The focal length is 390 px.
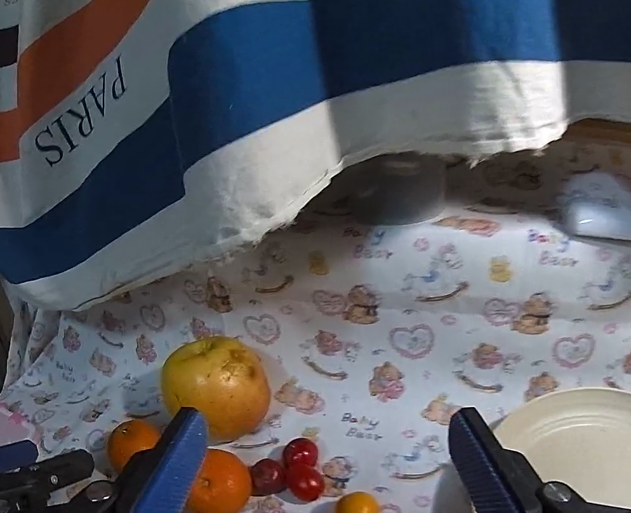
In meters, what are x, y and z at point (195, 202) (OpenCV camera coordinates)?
(-0.061, -0.028, 0.190)

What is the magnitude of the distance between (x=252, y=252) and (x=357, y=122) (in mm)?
139

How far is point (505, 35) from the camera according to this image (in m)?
0.151

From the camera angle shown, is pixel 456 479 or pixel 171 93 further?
pixel 456 479

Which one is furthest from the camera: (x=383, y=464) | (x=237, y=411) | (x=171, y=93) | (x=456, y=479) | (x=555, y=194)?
(x=555, y=194)

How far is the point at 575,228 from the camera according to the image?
0.715ft

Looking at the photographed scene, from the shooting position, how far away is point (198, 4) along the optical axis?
6.03 inches

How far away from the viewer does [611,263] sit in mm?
211

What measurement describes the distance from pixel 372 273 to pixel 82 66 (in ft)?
0.965

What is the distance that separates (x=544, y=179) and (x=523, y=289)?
12.5 centimetres

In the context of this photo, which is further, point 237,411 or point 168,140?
point 237,411

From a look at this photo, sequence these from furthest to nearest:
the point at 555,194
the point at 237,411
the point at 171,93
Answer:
the point at 555,194 > the point at 237,411 > the point at 171,93

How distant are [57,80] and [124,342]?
11.45 inches

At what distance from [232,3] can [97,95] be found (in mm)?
173

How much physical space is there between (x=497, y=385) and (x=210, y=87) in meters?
0.287

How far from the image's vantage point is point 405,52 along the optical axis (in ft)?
0.618

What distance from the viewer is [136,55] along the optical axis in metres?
0.229

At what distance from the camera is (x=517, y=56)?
0.504ft

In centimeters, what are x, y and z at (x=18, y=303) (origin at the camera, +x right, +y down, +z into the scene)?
(-43.8, 5.1, 44.8)

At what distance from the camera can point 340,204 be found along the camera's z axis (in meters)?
0.299

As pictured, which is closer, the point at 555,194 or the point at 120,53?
the point at 120,53

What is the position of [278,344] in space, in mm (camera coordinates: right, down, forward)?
(-33, 78, 341)

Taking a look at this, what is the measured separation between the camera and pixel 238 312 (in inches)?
13.51
